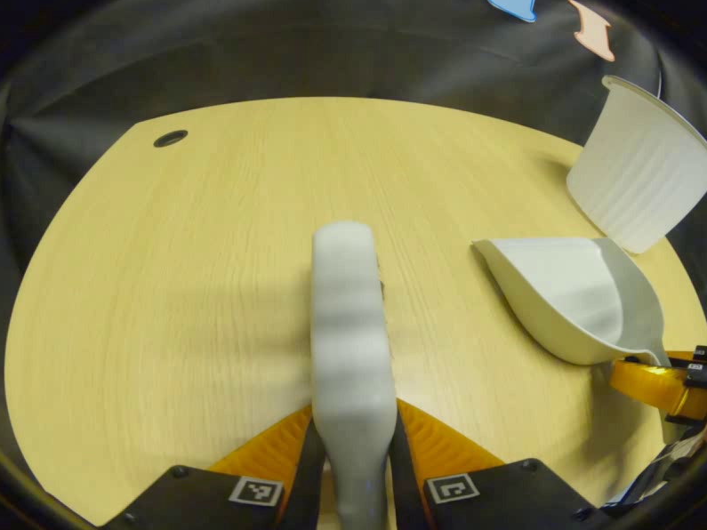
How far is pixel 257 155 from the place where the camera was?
0.330m

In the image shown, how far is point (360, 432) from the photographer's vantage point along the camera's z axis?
0.098 meters

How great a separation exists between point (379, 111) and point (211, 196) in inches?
13.15

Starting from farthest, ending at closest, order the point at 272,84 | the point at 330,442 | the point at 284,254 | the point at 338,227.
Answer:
1. the point at 272,84
2. the point at 284,254
3. the point at 338,227
4. the point at 330,442

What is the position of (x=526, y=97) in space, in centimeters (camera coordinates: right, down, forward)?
(38.5, -43.3, 43.5)

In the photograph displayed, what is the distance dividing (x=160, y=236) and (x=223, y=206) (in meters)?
0.079

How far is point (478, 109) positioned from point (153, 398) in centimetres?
72.6

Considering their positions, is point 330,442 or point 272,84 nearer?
point 330,442

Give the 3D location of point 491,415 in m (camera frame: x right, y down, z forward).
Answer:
(0.108, 0.131, 0.170)

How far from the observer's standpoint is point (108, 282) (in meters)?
0.210

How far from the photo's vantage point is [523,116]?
0.483 m

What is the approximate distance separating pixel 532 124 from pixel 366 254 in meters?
0.667

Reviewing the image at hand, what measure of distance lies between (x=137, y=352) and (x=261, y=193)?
22.1 cm

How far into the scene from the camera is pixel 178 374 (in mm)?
172

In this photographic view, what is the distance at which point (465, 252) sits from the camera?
0.262m

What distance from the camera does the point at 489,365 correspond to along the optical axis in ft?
0.644

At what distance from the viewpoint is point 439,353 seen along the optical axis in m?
0.202

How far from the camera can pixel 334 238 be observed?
160 mm

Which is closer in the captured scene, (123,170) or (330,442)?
(330,442)

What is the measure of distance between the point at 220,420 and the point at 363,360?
131 millimetres

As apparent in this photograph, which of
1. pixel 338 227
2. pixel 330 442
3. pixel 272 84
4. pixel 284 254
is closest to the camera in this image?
pixel 330 442

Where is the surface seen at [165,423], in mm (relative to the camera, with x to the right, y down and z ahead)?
(-143, 134, 145)

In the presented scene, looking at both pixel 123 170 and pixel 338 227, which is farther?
pixel 123 170
